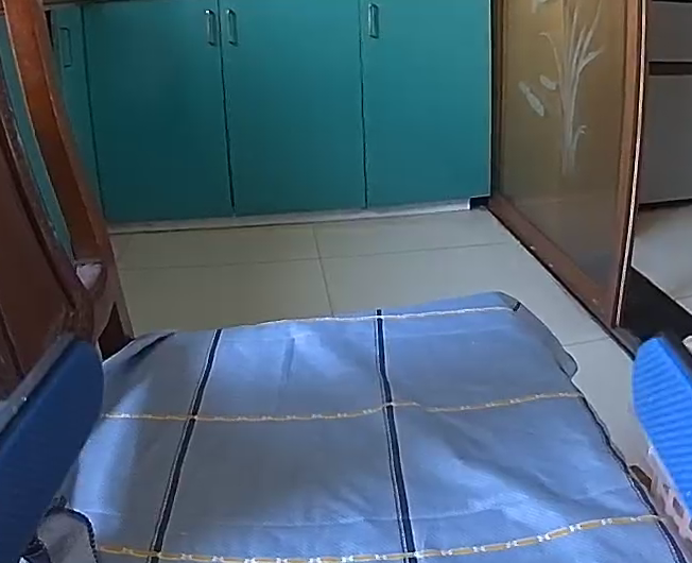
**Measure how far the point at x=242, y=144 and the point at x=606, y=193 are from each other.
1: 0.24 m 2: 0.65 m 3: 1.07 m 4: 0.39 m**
3

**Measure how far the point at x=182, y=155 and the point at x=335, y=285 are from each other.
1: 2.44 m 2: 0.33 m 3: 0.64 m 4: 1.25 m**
3

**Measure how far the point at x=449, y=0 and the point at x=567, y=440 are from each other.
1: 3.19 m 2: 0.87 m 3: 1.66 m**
3

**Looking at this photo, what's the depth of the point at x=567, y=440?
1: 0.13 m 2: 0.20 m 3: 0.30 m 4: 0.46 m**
4

